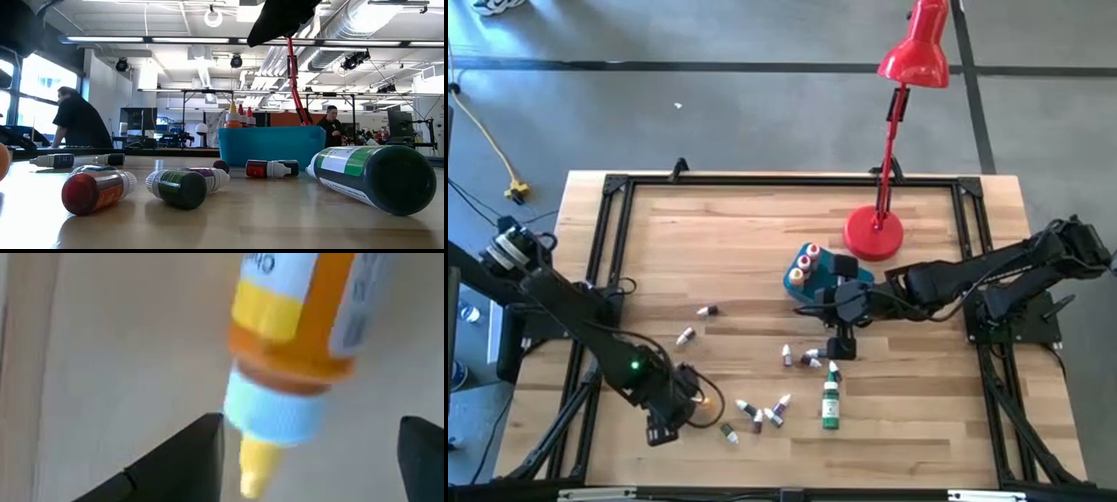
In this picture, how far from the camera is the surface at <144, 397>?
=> 148 mm.
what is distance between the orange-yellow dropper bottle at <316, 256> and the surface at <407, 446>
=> 47 mm.
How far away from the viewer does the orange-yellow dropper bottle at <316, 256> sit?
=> 99 mm.
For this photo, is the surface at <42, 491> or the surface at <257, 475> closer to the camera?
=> The surface at <257, 475>.
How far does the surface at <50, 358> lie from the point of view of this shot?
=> 140 mm.
